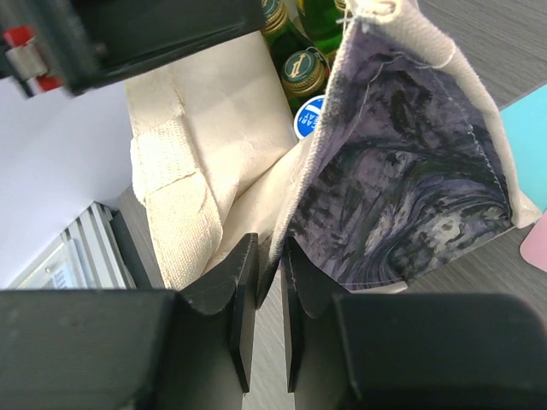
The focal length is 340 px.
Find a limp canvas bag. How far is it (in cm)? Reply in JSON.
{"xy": [402, 183], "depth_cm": 20.4}
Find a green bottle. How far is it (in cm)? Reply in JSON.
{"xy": [304, 79], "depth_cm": 22.0}
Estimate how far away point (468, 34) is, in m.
0.371
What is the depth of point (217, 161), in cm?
15.4
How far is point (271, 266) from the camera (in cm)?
12.6
